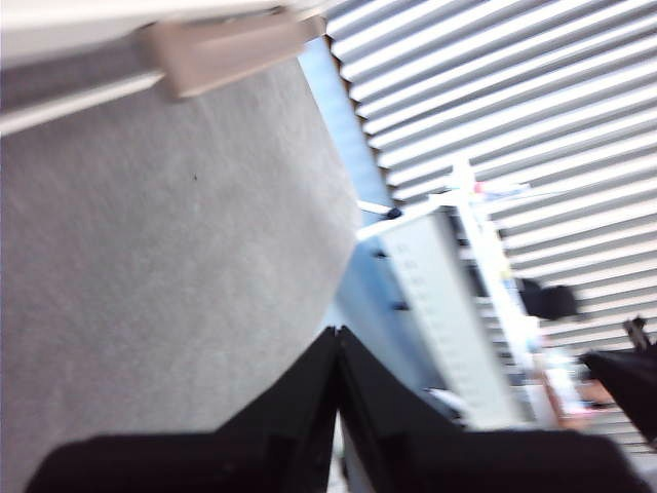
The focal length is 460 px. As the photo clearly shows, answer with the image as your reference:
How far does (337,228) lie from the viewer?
717 mm

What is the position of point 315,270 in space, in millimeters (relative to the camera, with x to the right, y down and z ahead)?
(-28, 32, 626)

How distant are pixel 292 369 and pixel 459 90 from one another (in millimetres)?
2481

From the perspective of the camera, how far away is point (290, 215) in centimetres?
59.9

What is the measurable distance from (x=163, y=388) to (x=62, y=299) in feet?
0.347

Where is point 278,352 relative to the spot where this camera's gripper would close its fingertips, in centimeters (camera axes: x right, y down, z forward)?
(-6.4, 8.6, 38.7)

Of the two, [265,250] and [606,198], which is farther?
[606,198]

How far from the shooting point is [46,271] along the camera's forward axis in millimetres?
304

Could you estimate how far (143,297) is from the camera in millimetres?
367

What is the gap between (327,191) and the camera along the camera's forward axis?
28.34 inches

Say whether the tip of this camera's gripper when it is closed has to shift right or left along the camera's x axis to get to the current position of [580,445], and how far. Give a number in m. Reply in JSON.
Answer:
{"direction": "right", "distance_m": 0.027}

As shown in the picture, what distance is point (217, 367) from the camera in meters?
0.423

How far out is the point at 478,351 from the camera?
1.969 m

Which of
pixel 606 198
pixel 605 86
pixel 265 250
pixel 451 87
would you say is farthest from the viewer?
pixel 451 87

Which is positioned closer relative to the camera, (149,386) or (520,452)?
(520,452)

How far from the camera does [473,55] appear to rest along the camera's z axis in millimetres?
2261

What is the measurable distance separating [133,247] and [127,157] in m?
0.075

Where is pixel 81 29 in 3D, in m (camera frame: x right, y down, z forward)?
(-0.084, -0.072, 0.154)

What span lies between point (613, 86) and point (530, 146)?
0.411m

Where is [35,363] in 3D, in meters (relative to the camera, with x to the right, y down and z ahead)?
(-0.184, 0.071, 0.286)

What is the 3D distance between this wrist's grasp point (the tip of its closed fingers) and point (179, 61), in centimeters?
12.5

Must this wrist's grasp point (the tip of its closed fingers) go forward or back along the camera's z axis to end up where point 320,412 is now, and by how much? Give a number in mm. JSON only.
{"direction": "back", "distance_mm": 28}

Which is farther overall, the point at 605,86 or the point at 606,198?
the point at 606,198

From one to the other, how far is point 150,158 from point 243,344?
0.195m

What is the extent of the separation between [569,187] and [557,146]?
207mm

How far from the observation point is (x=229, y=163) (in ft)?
1.658

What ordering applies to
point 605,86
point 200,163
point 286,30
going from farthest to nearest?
point 605,86 → point 200,163 → point 286,30
